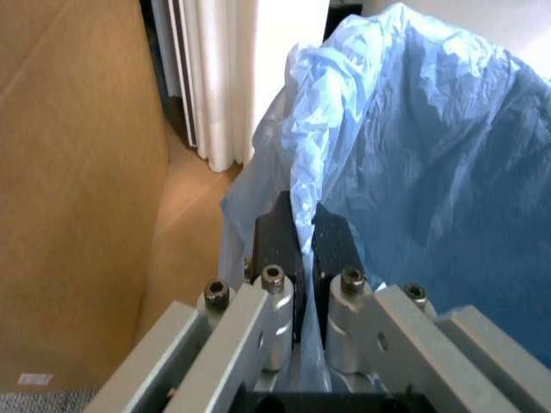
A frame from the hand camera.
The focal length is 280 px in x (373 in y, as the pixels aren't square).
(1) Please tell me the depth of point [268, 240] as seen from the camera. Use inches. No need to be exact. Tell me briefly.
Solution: Approximately 4 inches.
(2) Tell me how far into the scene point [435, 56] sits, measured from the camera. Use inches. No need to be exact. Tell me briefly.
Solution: I'd say 6 inches.
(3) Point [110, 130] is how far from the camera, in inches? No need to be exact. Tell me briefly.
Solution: Point [110, 130] sits about 12 inches away.
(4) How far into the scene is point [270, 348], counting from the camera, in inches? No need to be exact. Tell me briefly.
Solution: The depth is 3 inches.
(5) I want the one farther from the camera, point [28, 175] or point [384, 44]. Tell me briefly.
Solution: I'd go with point [28, 175].
